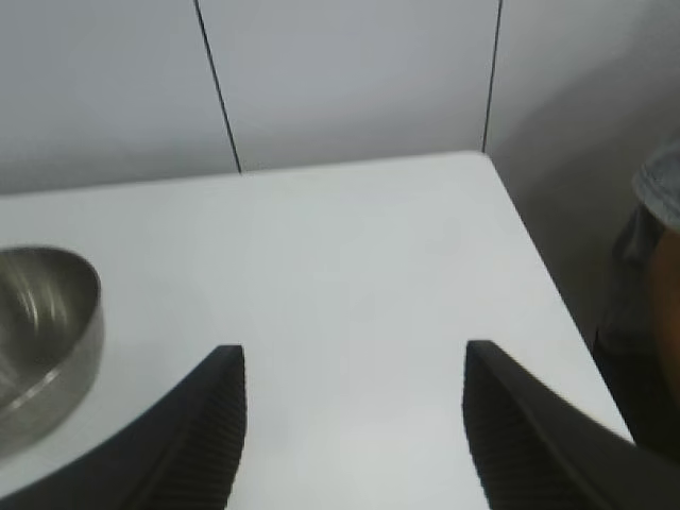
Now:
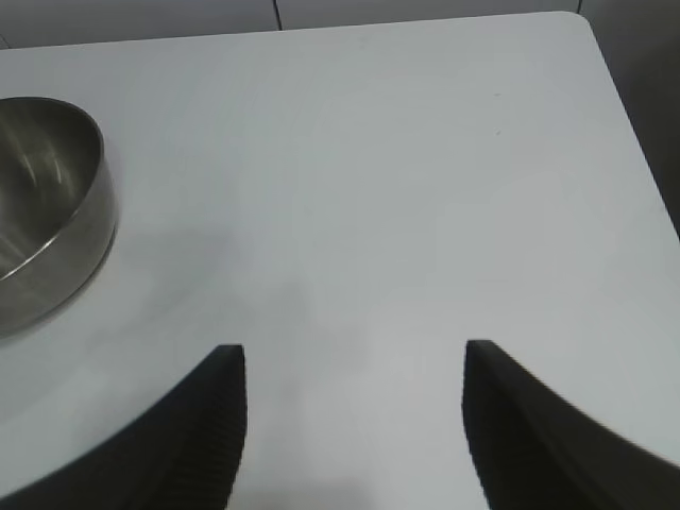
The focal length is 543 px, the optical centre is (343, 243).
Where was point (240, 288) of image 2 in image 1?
hidden
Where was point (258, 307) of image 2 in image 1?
hidden
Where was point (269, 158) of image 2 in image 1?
[237, 285]
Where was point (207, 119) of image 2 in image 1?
[181, 253]
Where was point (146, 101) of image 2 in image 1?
[125, 239]
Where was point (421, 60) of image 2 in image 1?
[362, 197]
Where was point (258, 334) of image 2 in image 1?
hidden
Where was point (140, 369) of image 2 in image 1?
hidden
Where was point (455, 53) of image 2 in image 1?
[389, 191]
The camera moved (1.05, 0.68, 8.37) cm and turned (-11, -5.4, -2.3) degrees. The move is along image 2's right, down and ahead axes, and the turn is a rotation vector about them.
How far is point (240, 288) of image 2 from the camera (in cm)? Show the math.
Match in image 1: hidden, so can't triangulate
Depth ≈ 38.4 cm
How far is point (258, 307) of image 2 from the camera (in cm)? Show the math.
Match in image 1: hidden, so can't triangulate
Depth ≈ 37.2 cm
